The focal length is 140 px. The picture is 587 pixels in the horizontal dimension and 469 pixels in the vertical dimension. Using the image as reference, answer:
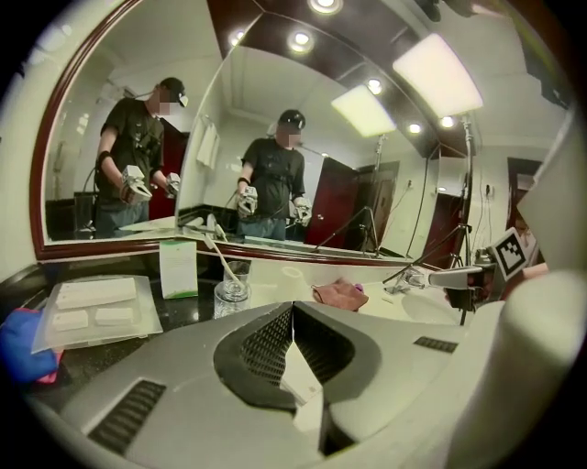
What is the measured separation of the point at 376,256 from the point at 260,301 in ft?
2.41

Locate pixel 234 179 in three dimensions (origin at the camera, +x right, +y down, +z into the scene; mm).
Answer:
(-690, -665, 1605)

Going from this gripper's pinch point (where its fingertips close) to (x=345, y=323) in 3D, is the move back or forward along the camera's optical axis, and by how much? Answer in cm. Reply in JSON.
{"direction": "back", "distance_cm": 4.7}

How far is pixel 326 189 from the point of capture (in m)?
1.88

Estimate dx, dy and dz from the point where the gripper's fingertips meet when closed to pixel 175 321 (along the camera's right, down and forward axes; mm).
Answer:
(-252, 141, 105)

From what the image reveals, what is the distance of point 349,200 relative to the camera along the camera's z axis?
2059mm

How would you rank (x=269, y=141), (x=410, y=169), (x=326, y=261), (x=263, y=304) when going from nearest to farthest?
1. (x=263, y=304)
2. (x=326, y=261)
3. (x=269, y=141)
4. (x=410, y=169)

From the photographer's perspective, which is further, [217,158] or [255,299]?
[217,158]

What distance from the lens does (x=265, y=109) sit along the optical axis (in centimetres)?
136.4

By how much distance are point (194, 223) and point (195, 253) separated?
1.14 meters

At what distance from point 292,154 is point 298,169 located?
0.13 meters

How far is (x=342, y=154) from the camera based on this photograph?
1978mm

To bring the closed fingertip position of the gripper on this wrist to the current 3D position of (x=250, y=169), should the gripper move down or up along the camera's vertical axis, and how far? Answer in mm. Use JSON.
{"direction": "up", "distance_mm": 496}

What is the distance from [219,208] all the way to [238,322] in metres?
1.80

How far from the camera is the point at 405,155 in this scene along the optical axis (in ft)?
4.12

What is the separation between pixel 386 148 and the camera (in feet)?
4.70

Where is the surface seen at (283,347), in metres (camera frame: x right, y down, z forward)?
(-0.004, 0.082, 0.081)

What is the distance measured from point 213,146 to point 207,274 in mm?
1314

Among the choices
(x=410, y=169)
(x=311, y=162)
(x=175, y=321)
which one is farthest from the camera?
(x=311, y=162)

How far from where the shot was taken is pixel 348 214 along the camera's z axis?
211.0 centimetres

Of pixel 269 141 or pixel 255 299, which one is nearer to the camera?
pixel 255 299

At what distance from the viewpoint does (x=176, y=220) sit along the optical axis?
32.8cm

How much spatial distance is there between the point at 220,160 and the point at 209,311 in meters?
1.74

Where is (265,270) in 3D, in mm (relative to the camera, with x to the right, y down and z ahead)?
(-79, 128, 444)

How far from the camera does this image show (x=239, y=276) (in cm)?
34.8

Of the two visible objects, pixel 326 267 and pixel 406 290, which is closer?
pixel 326 267

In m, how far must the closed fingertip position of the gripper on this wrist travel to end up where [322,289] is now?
0.41
